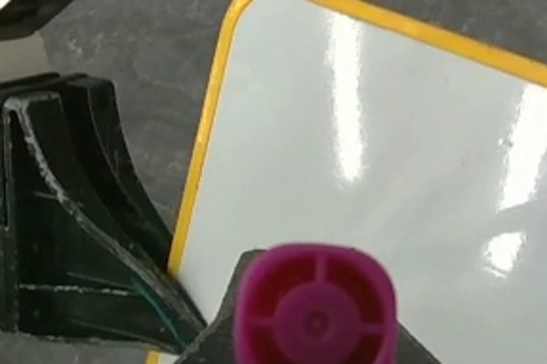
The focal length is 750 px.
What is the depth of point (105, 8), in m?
0.595
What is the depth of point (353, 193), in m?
0.273
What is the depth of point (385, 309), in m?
0.071
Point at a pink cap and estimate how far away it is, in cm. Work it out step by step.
Location: (317, 326)
Opposite edges: (235, 335), (395, 335)
Span in pixels = 395 - 235 = 160 px
Actual span: about 1.5 cm
Depth = focal length * actual span / span in pixels = 750 * 1.5 / 160 = 7.0 cm
